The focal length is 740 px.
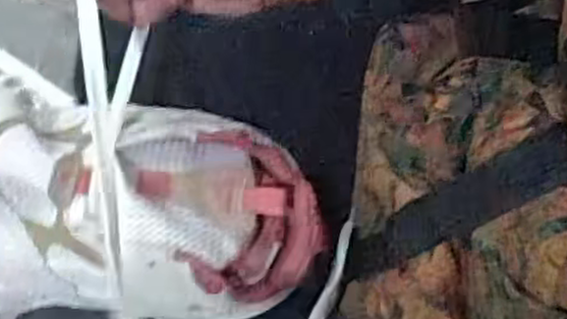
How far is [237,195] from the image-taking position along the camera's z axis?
0.418 meters

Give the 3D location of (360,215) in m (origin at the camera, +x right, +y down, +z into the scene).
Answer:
(0.045, 0.032, 0.434)

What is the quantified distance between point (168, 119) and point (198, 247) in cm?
7.7

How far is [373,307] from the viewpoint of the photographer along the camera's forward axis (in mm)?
397

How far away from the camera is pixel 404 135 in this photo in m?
0.411

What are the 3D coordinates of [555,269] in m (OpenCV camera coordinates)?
(0.109, 0.044, 0.299)

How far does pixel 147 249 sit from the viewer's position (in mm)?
404

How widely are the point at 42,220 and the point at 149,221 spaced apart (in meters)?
0.063

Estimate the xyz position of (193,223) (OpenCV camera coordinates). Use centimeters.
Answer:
(-4.9, 3.4, 41.0)

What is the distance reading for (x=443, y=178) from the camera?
14.23 inches

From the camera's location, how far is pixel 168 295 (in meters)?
0.418

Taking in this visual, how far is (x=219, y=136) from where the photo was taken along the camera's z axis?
1.377ft

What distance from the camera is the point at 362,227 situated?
43.0cm

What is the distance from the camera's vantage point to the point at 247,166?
0.425m

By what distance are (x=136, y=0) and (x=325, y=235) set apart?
0.177 m
